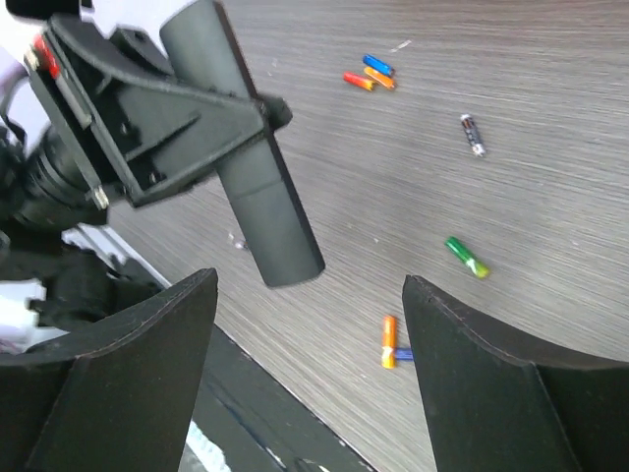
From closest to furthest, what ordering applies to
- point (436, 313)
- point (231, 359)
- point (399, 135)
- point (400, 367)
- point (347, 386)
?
point (436, 313) → point (400, 367) → point (347, 386) → point (399, 135) → point (231, 359)

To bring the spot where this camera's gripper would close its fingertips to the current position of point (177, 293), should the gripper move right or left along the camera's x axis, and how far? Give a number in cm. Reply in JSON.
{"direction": "left", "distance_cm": 3.9}

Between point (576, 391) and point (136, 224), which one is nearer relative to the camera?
point (576, 391)

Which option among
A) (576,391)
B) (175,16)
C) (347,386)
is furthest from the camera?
(347,386)

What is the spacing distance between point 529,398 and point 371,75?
399 millimetres

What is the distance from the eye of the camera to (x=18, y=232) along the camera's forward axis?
0.888 ft

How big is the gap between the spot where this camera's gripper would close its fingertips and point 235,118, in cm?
9.0

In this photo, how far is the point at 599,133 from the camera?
28.7 centimetres

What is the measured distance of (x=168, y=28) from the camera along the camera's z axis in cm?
18.9

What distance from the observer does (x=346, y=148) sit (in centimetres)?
41.5

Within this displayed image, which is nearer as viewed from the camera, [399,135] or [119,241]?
[399,135]

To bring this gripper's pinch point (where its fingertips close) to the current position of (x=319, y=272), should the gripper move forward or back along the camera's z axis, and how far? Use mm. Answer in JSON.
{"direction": "forward", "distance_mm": 58}

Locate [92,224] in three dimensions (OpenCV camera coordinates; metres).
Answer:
(-0.167, -0.008, 0.286)

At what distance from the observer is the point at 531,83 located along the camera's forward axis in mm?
324

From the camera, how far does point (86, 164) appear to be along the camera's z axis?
202mm

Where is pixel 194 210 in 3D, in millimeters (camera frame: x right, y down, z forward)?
(-170, -34, 535)

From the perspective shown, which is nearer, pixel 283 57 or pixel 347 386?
pixel 347 386

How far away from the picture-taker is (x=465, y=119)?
0.339m

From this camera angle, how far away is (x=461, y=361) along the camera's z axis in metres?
0.092

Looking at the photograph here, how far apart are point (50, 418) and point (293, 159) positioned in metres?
0.413

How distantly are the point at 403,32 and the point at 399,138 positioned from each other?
0.125 m

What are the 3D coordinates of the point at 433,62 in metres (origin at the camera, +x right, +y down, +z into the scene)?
(0.118, -0.173, 0.381)

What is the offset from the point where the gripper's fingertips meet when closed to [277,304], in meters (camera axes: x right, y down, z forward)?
(-0.039, 0.056, 0.266)

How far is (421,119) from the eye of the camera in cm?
37.4

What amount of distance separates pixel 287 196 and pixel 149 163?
0.079 m
